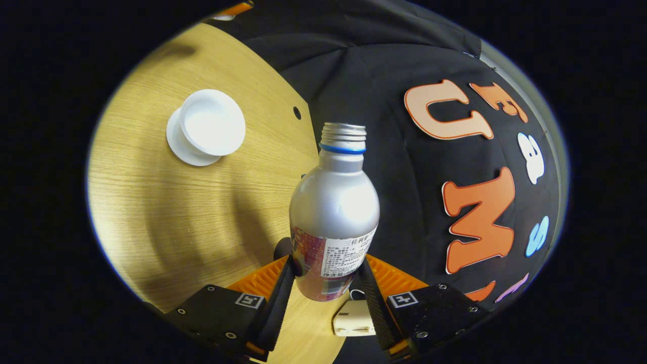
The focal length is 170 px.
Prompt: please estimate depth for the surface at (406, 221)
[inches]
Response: Roughly 16.5 inches from the viewpoint.

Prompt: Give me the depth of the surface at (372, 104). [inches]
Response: I'd estimate 18.8 inches.

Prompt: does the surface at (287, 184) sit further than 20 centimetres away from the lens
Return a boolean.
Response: True

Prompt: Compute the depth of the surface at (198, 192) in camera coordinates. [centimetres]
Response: The camera is 15.7 centimetres from the surface at (198, 192).

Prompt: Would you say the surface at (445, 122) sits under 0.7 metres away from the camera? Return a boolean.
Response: True

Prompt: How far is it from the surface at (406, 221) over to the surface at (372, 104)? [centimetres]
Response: My estimate is 44.8 centimetres.

